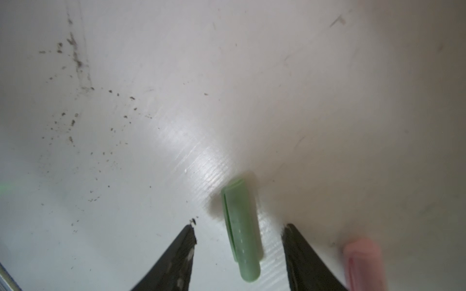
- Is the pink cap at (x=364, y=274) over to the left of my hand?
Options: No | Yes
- No
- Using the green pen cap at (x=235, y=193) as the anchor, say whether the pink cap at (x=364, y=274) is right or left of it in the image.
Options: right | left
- right
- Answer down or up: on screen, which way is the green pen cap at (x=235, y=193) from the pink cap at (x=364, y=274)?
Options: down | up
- up
